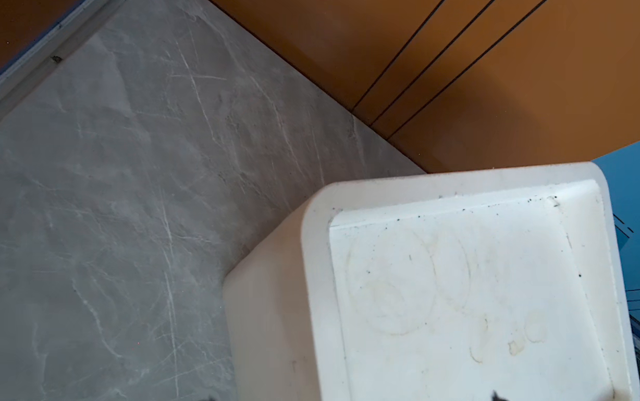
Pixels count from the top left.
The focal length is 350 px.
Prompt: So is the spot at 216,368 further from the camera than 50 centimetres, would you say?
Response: No.

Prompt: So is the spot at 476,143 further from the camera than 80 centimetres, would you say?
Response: No.

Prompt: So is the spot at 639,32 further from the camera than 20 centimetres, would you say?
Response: Yes.

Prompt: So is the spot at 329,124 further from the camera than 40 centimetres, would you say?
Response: Yes.

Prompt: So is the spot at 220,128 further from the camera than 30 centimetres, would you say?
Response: Yes.

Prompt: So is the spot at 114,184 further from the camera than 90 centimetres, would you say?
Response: No.

